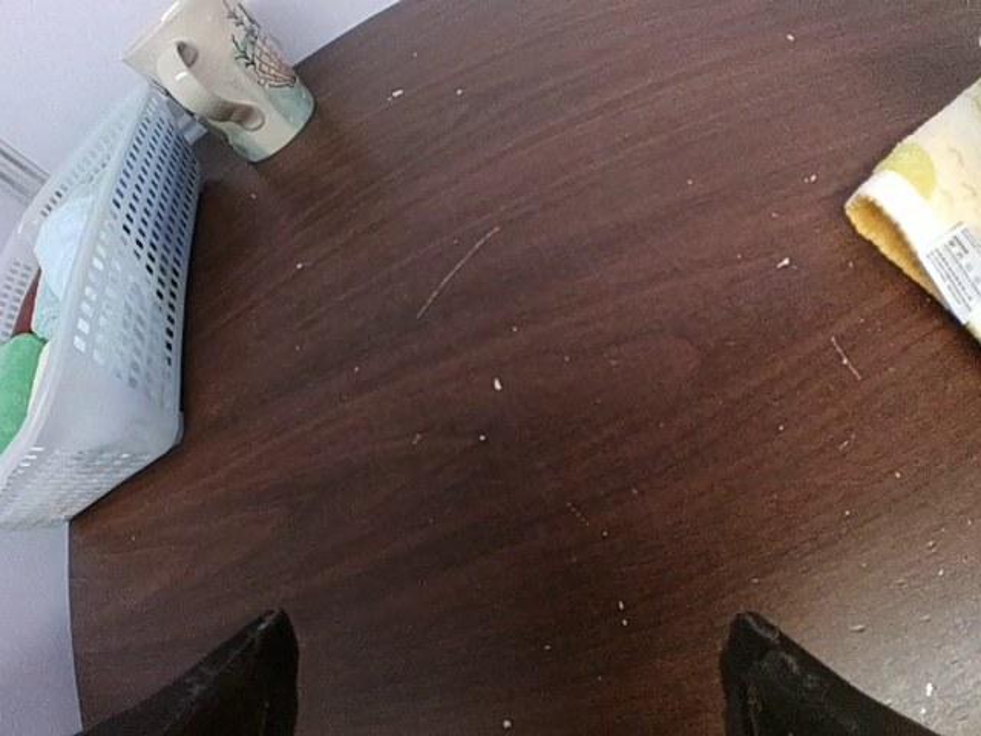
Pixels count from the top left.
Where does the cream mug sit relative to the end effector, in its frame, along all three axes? 7.8 inches to the left; 7.1 inches up; 9.9 inches forward
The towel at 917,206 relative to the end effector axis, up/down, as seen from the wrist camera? 3.5 inches up
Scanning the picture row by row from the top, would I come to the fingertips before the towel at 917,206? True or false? false
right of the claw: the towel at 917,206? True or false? true
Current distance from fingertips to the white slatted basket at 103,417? 9.0 inches
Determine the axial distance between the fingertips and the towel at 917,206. 3.7 inches
